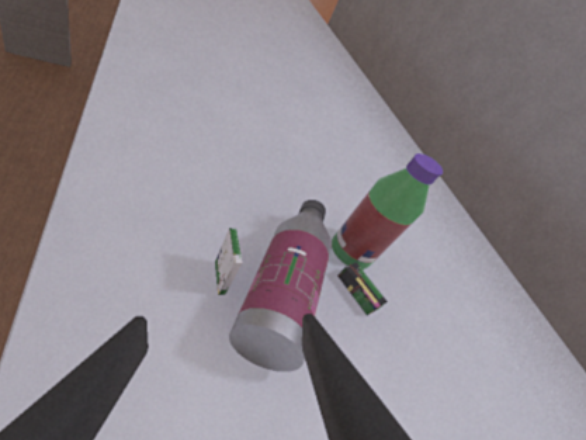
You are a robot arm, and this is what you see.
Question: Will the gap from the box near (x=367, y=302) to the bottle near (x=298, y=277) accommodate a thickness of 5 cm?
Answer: nope

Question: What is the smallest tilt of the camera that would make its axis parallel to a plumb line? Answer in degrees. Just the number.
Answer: 50

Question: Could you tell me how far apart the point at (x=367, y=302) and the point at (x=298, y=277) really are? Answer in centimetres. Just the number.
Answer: 11

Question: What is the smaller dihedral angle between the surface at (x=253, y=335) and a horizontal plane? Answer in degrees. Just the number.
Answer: 90

